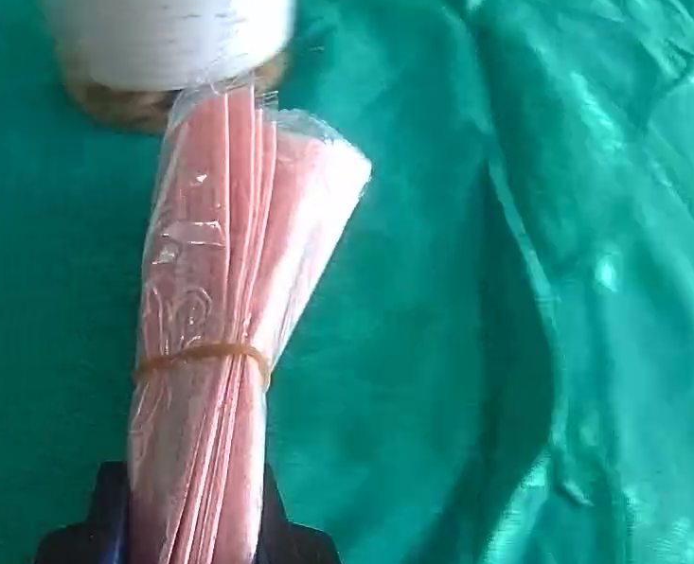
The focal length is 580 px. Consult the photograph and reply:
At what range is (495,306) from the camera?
0.16 metres

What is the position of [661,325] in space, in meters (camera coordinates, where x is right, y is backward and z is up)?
(0.105, -0.171, -0.011)

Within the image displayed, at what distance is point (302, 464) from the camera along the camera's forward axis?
5.07 inches

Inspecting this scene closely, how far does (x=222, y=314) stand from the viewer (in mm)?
107

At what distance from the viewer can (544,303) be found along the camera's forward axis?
163 mm

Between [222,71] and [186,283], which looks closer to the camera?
[186,283]

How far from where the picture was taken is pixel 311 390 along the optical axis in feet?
0.45

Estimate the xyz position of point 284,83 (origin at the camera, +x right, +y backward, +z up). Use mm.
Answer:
(-18, -190, 67)

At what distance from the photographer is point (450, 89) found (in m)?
0.21

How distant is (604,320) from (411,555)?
9.0 centimetres

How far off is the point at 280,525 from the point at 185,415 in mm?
26

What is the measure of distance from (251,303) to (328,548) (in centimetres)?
4.7

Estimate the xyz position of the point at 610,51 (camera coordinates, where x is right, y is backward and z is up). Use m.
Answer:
(0.136, -0.252, 0.111)

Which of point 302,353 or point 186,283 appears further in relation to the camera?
point 302,353

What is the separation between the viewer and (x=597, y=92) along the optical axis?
222 mm

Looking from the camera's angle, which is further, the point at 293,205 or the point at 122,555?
the point at 293,205

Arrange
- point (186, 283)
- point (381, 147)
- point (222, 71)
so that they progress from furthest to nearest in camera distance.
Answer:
point (381, 147), point (222, 71), point (186, 283)

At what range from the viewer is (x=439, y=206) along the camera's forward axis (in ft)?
0.58

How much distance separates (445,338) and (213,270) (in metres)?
0.07

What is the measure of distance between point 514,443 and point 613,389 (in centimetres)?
3.9

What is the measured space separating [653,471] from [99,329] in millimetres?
158

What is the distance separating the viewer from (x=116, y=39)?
14.3cm

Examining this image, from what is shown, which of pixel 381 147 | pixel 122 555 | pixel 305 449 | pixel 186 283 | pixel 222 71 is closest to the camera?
pixel 122 555
